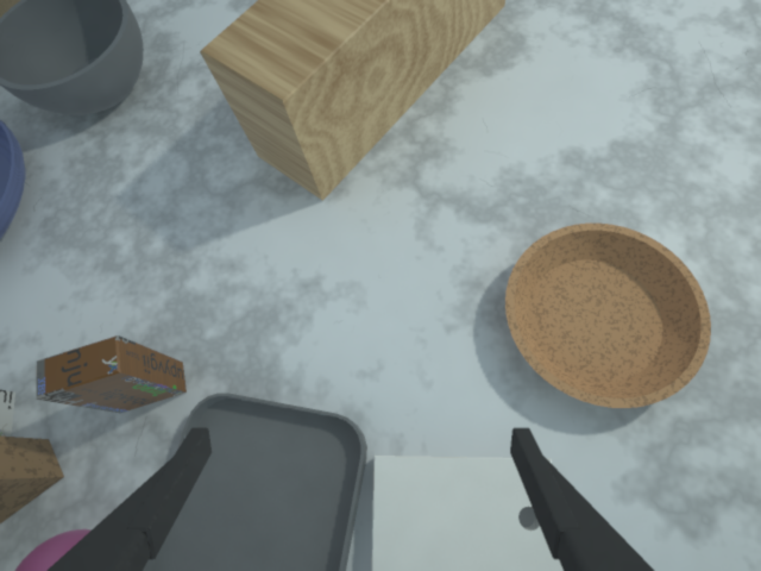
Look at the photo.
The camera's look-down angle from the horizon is 68°.
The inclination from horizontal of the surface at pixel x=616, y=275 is 0°.
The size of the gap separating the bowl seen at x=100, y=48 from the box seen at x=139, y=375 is 17.9 centimeters.
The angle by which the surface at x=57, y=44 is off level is 57°.
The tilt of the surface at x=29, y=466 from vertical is 0°.
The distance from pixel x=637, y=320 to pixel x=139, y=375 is 23.9 centimeters.
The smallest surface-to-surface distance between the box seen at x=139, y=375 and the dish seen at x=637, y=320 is 16.9 centimeters.
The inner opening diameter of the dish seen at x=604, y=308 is 8.4 centimeters.
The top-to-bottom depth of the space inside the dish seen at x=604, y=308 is 1.6 centimeters.
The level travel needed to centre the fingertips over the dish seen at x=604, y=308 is 12.1 centimeters.
